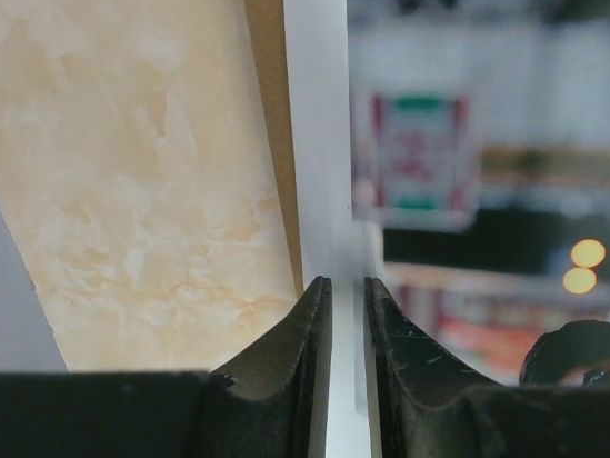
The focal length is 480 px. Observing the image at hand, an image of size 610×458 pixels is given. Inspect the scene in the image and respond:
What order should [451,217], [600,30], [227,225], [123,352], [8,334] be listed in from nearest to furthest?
[600,30] < [451,217] < [227,225] < [123,352] < [8,334]

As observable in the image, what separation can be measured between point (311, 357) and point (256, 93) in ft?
0.272

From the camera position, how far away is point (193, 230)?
0.169 metres

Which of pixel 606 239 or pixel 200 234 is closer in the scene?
pixel 606 239

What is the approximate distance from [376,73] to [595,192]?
0.063 metres

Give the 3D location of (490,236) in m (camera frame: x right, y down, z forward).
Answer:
(0.052, 0.002, 0.129)

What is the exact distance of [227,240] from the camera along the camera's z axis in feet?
0.544

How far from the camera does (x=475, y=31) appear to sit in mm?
110

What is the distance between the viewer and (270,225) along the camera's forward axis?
0.515 feet

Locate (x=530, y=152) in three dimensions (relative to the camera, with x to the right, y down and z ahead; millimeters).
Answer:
(57, -19, 117)

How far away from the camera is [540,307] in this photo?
0.133m

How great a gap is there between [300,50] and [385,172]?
39 mm

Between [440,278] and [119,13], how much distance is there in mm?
123

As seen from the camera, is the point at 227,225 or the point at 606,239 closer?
the point at 606,239

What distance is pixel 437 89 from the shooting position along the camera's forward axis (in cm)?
11.8

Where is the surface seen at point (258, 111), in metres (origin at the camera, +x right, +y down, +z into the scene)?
(-0.013, -0.034, 0.142)

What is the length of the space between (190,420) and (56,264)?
0.617 ft

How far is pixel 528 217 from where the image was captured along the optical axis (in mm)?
124

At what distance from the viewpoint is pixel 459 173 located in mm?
125

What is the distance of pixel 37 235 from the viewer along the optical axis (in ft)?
0.639

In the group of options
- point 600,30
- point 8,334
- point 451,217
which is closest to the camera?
point 600,30

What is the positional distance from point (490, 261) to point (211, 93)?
9.5 centimetres

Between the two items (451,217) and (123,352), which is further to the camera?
(123,352)
